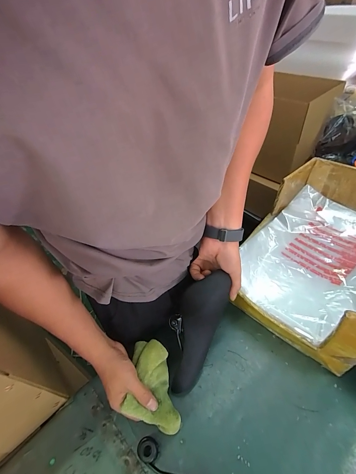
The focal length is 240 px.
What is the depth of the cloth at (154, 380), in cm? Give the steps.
Opposite edges: (157, 340), (158, 429)
Physical size ≈ 16.9 cm
Size in pixels = sqrt((158 - 157)^2 + (429 - 340)^2) = 89 px
Depth = focal length * physical size / size in pixels = 240 * 16.9 / 89 = 45.6 cm
